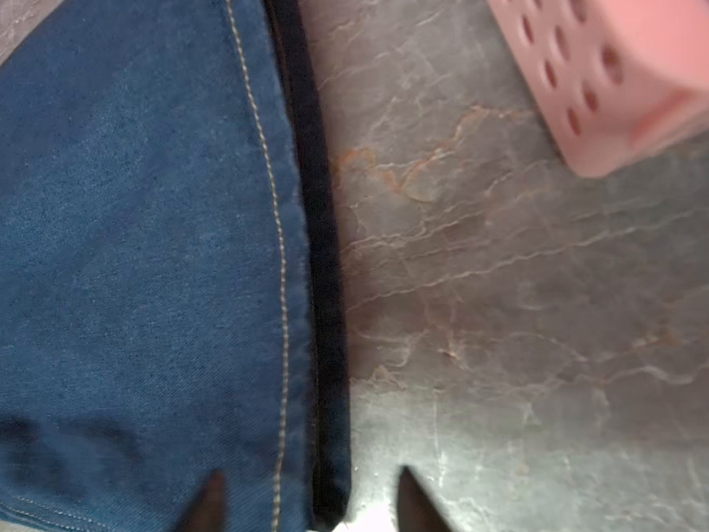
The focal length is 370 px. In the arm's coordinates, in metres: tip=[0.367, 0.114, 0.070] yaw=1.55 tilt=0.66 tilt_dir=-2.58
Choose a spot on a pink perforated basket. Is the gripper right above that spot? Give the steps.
Pink perforated basket: pixel (598, 61)
Where the gripper would land: (355, 424)
Offset right in the image: about 0.070 m
Offset up in the image: about 0.094 m
Image right, in the arm's axes = (cos(yaw), sin(yaw)) = (cos(1.55), sin(1.55)) = (0.021, 1.000)
Image up, in the arm's axes = (-sin(yaw), cos(yaw)) = (-1.000, 0.021)
Move = offset right * image right + offset up * image up = 0.070 * (0.021, 1.000) + 0.094 * (-1.000, 0.021) = (-0.093, 0.072) m
New position = tip + move = (0.367, 0.114) + (-0.093, 0.072) = (0.274, 0.186) m
Length of the move = sqrt((-0.093)^2 + 0.072^2) = 0.118 m
Lined up (within 0.02 m)? 0.118 >= 0.02, so no
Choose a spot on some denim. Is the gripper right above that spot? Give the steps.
Denim: pixel (63, 337)
Where the gripper would land: (355, 424)
Offset right in the image: about -0.137 m
Offset up in the image: about 0.031 m
Image right, in the arm's axes = (cos(yaw), sin(yaw)) = (cos(1.55), sin(1.55)) = (0.021, 1.000)
Image up, in the arm's axes = (-sin(yaw), cos(yaw)) = (-1.000, 0.021)
Move = offset right * image right + offset up * image up = -0.137 * (0.021, 1.000) + 0.031 * (-1.000, 0.021) = (-0.034, -0.136) m
New position = tip + move = (0.367, 0.114) + (-0.034, -0.136) = (0.333, -0.022) m
Length of the move = sqrt((-0.034)^2 + (-0.136)^2) = 0.140 m
Lined up (within 0.02 m)? 0.140 >= 0.02, so no
